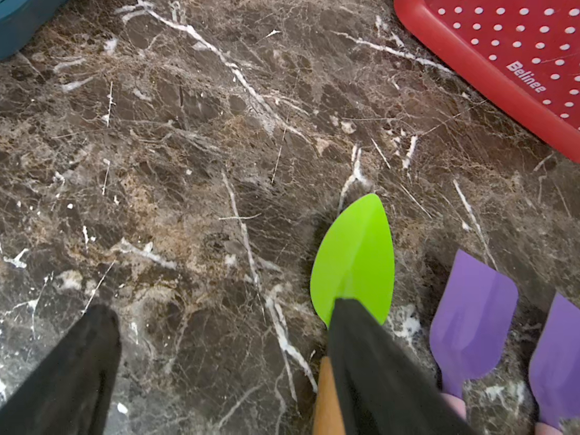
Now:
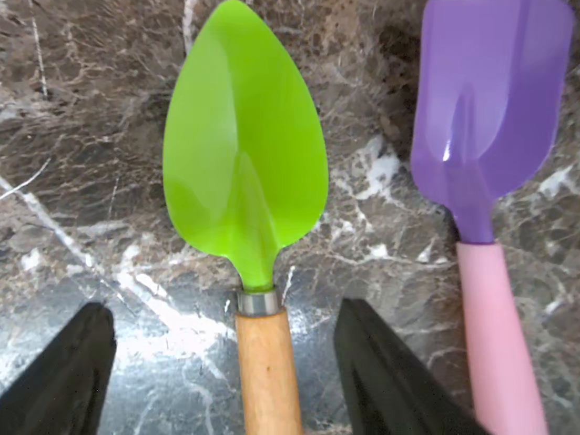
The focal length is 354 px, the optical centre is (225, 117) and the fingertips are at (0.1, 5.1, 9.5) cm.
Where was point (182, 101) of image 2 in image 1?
[338, 226]
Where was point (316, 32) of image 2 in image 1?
[398, 232]
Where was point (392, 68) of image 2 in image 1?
[428, 273]
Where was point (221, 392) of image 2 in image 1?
[291, 409]
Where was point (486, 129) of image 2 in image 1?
[465, 336]
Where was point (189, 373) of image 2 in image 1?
[279, 383]
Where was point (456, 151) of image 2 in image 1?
[449, 339]
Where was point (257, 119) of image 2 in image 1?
[365, 259]
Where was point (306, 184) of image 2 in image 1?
[377, 306]
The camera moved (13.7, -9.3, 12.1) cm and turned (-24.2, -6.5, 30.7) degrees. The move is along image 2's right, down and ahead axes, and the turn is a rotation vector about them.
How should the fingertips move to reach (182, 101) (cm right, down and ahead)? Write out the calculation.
Same point in image 1: (338, 226)
Lens distortion: small
With the camera's turn undone = (338, 226) rotated by (24.2, 6.5, -30.7) degrees = (384, -6)
Parallax in x = 384 − 182 = 202 px
Pixels from centre = 384 − 225 = 159 px
Depth = (focal length × move right − pixels from centre × move ahead) ÷ parallax = (354 × 13.7 − 159 × 12.1) ÷ 202 = (4849.8 − 1923.9) ÷ 202 = 2925.9 ÷ 202 = 14.5 cm
Right of the camera = (x − centre x) × depth ÷ focal length = (182 − 225) × 14.5 ÷ 354 = -1.8 cm
Down from the camera = (y − centre y) × depth ÷ focal length = (101 − 117) × 14.5 ÷ 354 = -0.7 cm
From the fingertips = (right, down, depth) − fingertips = (-1.8, -0.7, 14.5) − (0.1, 5.1, 9.5) = (-1.9, -5.8, 5.0) cm
Between the fingers? no
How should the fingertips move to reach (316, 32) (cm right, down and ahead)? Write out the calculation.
Same point in image 1: (398, 232)
Lens distortion: small
With the camera's turn undone = (398, 232) rotated by (24.2, 6.5, -30.7) degrees = (449, -35)
Parallax in x = 449 − 316 = 133 px
Pixels from centre = 449 − 225 = 224 px
Depth = (focal length × move right − pixels from centre × move ahead) ÷ parallax = (354 × 13.7 − 224 × 12.1) ÷ 133 = (4849.8 − 2710.4) ÷ 133 = 2139.4 ÷ 133 = 16.1 cm
Right of the camera ≈ 4.2 cm
Down from the camera ≈ -3.6 cm
From the fingertips = (right, down, depth) − fingertips = (4.2, -3.6, 16.1) − (0.1, 5.1, 9.5) = (4.1, -8.7, 6.6) cm
Between the fingers? no
